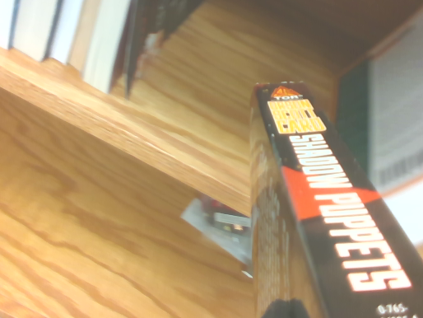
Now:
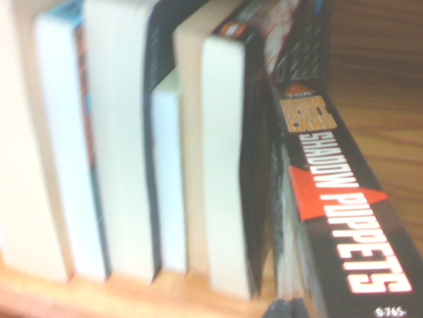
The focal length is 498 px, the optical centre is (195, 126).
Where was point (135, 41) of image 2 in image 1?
out of view
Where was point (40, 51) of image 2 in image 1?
out of view
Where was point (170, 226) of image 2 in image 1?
[64, 29]
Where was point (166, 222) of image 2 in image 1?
[62, 26]
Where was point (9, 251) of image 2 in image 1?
out of view
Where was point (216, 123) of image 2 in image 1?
out of view
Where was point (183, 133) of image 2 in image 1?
out of view
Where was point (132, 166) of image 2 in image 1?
out of view
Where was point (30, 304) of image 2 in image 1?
out of view
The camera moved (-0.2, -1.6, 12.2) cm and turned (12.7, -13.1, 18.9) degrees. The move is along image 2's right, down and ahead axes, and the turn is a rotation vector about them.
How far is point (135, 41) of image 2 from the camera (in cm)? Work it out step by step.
Match in image 1: out of view, so can't triangulate
Depth by eye ~ 18.3 cm
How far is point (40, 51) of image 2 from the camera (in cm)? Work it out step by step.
Match in image 1: out of view, so can't triangulate
Depth by eye ~ 19.0 cm
